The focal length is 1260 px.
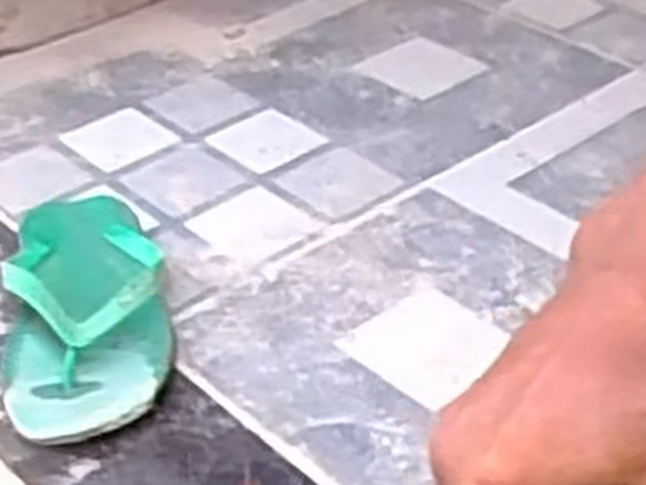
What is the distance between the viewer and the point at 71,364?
0.719 meters

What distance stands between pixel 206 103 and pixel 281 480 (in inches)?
15.34

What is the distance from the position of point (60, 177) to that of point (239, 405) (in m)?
0.271

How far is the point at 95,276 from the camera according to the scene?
779 mm

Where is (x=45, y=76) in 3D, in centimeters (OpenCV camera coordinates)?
(-22.5, -13.5, 101.3)

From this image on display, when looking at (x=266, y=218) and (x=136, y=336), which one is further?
(x=266, y=218)

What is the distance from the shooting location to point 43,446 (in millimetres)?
685

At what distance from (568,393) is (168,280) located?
1.463 feet

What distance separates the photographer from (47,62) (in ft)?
3.368

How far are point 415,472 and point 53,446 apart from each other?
0.195m

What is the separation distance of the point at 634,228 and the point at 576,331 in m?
0.038

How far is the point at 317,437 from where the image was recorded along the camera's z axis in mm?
700

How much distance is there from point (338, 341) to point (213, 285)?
3.67 inches

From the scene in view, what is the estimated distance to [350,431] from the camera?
70.3cm

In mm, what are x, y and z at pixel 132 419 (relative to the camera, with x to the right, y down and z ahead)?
(-104, 96, 692)

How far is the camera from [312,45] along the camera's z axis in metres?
1.059

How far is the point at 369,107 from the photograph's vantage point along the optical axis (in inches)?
38.51

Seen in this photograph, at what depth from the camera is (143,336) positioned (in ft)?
2.440

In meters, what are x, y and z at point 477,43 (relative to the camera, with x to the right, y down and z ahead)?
(0.129, -0.167, 1.065)
